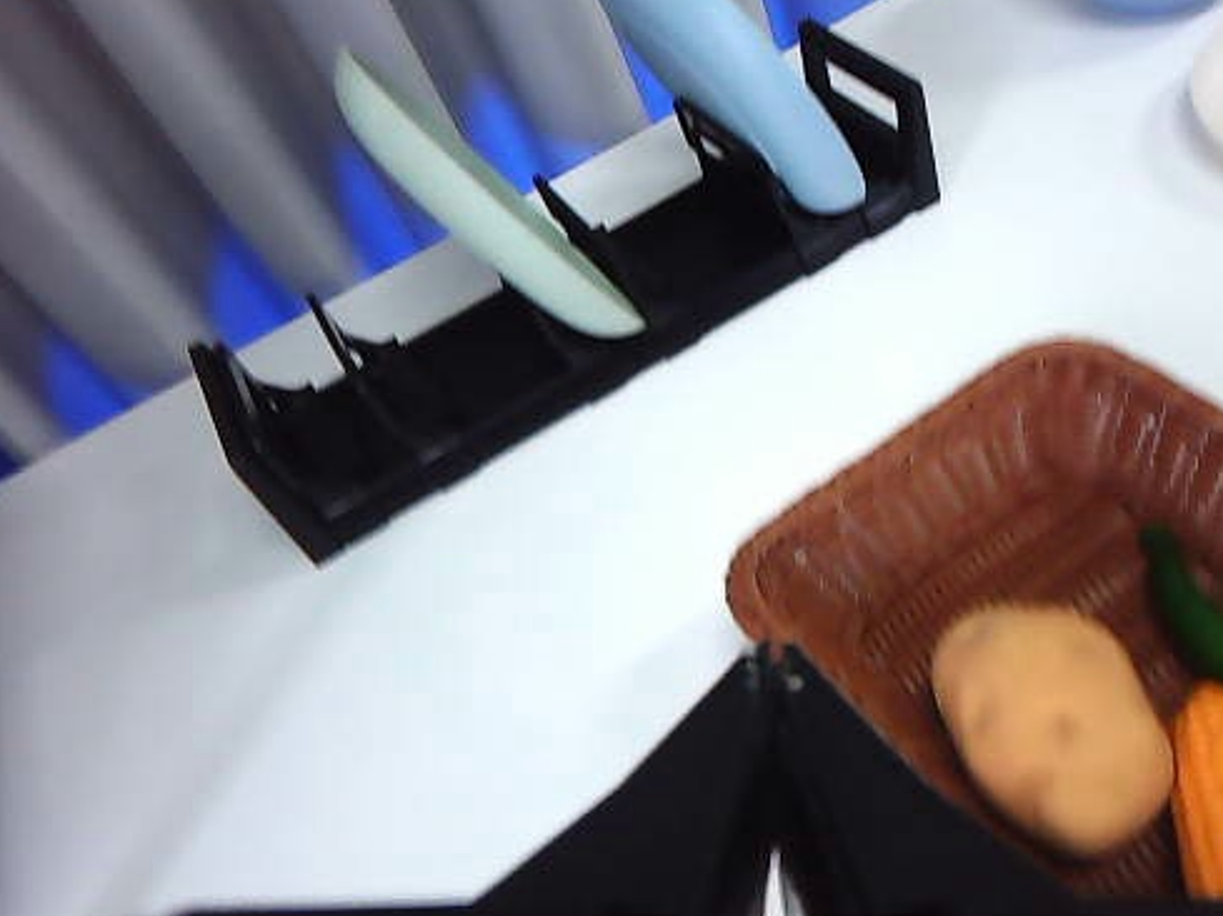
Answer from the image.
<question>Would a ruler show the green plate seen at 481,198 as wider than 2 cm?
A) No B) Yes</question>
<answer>B) Yes</answer>
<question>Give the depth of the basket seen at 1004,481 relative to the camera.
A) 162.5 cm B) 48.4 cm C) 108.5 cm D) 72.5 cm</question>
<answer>B) 48.4 cm</answer>
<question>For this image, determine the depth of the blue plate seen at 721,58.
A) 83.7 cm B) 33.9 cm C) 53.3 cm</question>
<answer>C) 53.3 cm</answer>
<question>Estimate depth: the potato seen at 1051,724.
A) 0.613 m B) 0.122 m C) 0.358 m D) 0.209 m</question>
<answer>C) 0.358 m</answer>
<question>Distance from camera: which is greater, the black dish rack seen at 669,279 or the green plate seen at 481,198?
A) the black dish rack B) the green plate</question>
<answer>A) the black dish rack</answer>
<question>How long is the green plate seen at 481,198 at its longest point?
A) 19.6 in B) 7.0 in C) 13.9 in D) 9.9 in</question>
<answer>B) 7.0 in</answer>
